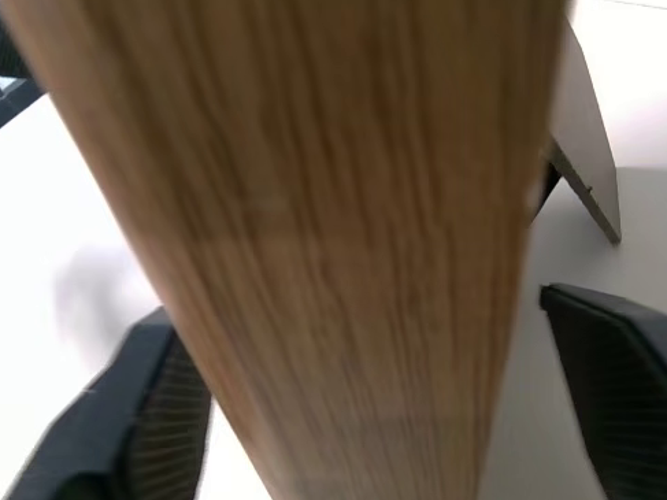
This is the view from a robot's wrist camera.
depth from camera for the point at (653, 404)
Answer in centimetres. 6.6 cm
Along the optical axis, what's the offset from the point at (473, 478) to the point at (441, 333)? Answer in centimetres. -2.3 cm
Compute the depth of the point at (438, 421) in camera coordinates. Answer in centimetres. 6.7 cm
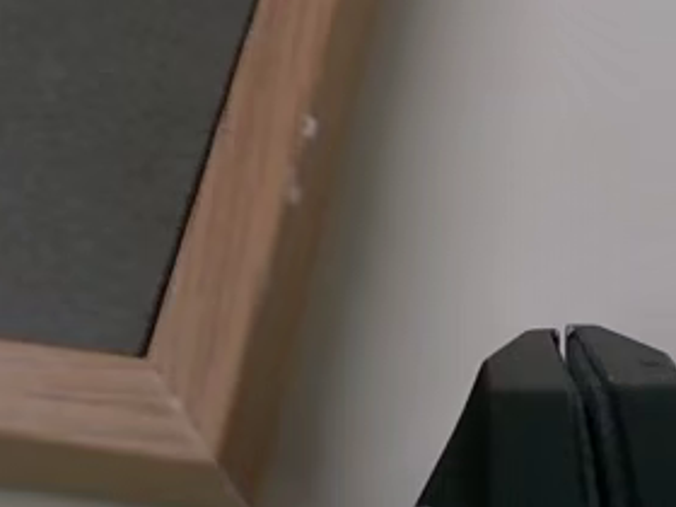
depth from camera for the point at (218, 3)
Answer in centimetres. 13.5 cm
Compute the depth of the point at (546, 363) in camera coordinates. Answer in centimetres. 8.0 cm
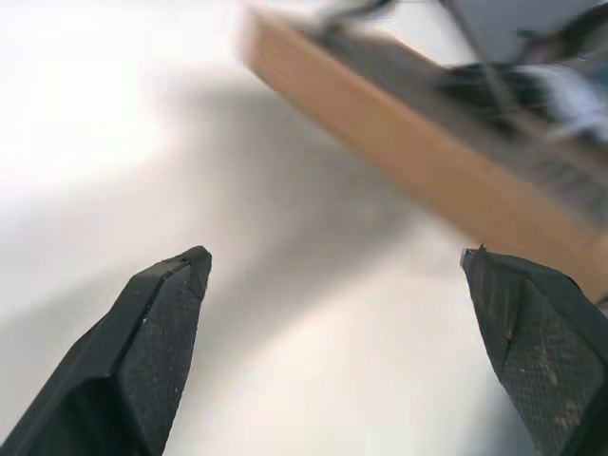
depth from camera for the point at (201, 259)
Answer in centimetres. 10.1 cm
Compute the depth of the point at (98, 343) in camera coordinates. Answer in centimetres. 6.1 cm
